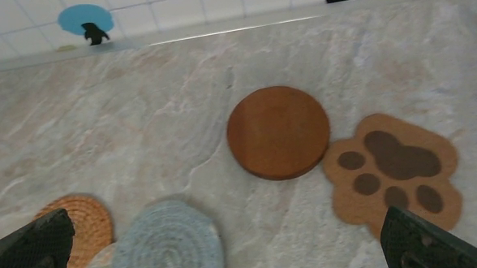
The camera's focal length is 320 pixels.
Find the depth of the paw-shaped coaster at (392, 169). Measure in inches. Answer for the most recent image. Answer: 11.5in
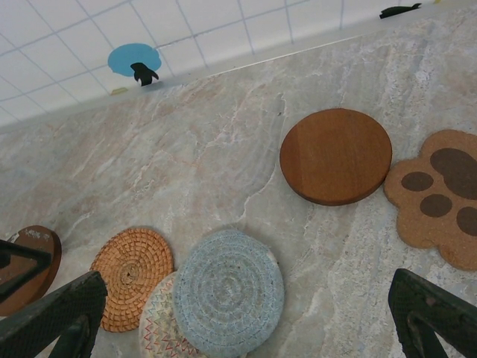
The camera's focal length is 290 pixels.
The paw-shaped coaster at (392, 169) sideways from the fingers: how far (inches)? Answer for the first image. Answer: Right by 6.1in
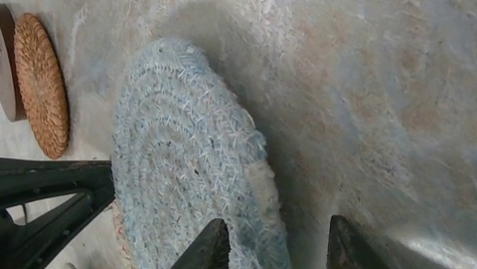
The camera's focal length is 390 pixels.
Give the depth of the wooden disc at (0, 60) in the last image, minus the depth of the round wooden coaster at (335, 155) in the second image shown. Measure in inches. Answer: 2.3in
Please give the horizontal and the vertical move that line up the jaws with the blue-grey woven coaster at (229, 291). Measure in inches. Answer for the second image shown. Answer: Left by 0.6in, then down by 5.1in
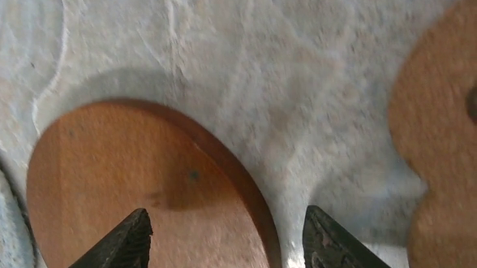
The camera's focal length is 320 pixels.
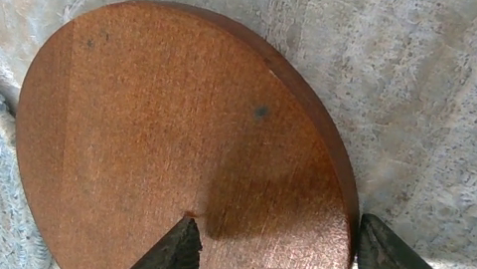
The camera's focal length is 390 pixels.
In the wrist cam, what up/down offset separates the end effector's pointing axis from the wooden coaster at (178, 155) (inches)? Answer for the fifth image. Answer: Up by 0.7in
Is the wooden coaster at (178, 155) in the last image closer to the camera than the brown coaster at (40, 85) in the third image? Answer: Yes
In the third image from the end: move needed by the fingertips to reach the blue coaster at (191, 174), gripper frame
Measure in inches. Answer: Left by 1.0in, then up by 0.0in, then forward by 0.9in
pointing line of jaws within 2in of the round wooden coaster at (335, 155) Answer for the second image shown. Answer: No
